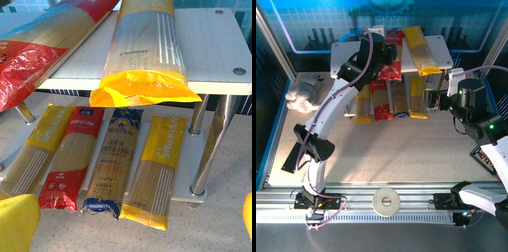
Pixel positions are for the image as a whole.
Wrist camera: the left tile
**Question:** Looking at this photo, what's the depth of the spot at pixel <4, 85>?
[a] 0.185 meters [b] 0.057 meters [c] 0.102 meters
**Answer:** a

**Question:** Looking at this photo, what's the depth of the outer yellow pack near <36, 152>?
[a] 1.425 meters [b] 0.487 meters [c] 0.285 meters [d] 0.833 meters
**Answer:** b

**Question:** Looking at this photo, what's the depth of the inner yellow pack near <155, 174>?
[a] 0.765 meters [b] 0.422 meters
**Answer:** b

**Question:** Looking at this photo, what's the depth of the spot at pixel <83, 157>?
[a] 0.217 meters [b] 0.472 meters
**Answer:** b

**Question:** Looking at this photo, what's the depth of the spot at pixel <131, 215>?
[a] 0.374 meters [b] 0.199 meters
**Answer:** a

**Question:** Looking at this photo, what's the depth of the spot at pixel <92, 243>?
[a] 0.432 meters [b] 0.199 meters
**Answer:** a

